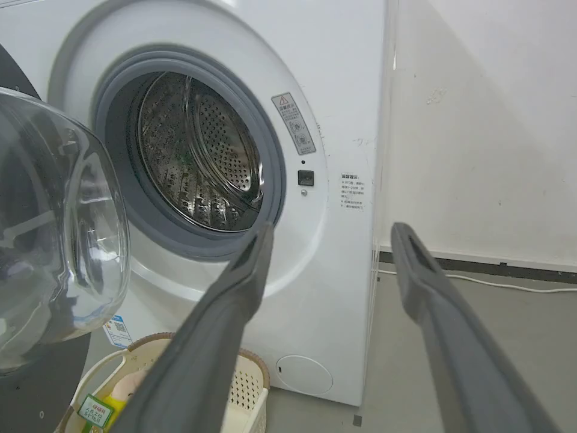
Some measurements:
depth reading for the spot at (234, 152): 840 millimetres
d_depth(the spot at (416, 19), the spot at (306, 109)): 307 millimetres
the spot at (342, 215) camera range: 388 millimetres
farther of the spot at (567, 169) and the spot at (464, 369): The spot at (567, 169)
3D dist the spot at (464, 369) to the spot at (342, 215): 334 millimetres
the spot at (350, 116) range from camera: 332 millimetres
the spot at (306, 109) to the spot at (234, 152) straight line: 508 millimetres
